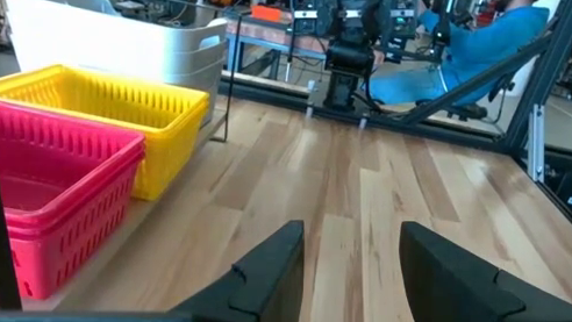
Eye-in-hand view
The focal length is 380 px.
Check the distance from my fingertips to the yellow basket at (155, 108). (Unit: cm) Round it. Leave out the unit.
Answer: 33
How far off is the red basket at (68, 158) from the hand's fingertips? (Unit: cm) Round it. Leave out the unit.
Answer: 26
